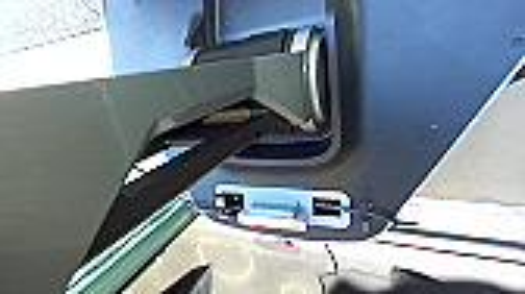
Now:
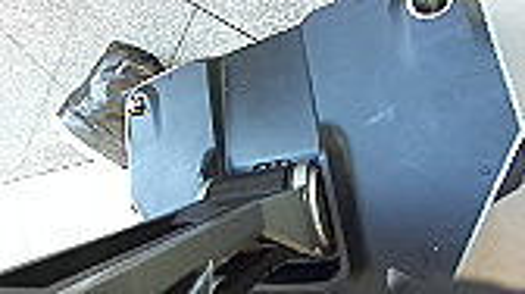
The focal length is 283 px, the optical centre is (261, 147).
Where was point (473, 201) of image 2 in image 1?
[492, 77]
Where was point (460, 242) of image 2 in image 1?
[463, 122]
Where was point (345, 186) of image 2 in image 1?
[350, 58]
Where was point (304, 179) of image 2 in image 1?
[305, 46]
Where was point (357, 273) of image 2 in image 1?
[347, 151]
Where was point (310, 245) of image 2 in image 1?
[304, 116]
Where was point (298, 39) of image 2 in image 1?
out of view
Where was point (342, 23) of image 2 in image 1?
out of view
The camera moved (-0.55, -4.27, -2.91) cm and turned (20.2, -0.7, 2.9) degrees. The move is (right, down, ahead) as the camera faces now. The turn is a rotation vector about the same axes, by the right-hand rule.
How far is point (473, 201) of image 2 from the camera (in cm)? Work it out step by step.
Match in image 1: (492, 77)
Lens distortion: small
Corrected for the turn = (492, 77) rotated by (-20.2, 0.7, -2.9) degrees = (489, 167)
Shift in y = 167 - 201 = -34 px
Pixels from centre = 167 - 147 = 20 px
Depth = (focal length * move down - pixels from centre * move ahead) / shift = (283 * (-4.27) - 20 * (-2.91)) / (-34) = (-1208.41 - (-58.2)) / (-34) = -1150.21 / (-34) = 33.8 cm
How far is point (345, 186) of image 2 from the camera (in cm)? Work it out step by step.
Match in image 1: (350, 58)
Lens distortion: small
Corrected for the turn = (350, 58) rotated by (-20.2, 0.7, -2.9) degrees = (348, 156)
Shift in y = 156 - 186 = -30 px
Pixels from centre = 156 - 147 = 9 px
Depth = (focal length * move down - pixels from centre * move ahead) / shift = (283 * (-4.27) - 9 * (-2.91)) / (-30) = (-1208.41 - (-26.19)) / (-30) = -1182.22 / (-30) = 39.4 cm
